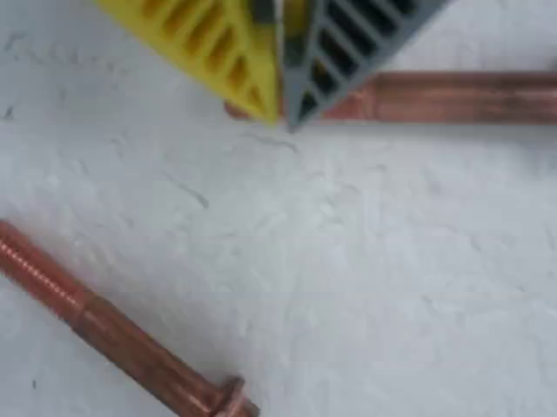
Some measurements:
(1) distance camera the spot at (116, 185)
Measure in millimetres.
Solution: The z-distance from the camera to the spot at (116, 185) is 152 mm.
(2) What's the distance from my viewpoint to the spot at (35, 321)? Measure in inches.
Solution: The spot at (35, 321) lies at roughly 5.9 in from the camera.
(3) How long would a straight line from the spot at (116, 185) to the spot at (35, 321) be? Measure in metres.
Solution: The spot at (116, 185) and the spot at (35, 321) sit about 0.060 m from each other.
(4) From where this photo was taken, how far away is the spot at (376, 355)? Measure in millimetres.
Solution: The camera sees the spot at (376, 355) at a depth of 142 mm.
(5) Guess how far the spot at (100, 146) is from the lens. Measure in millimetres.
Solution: In camera coordinates, the spot at (100, 146) has a depth of 153 mm.
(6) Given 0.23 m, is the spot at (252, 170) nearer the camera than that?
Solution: yes
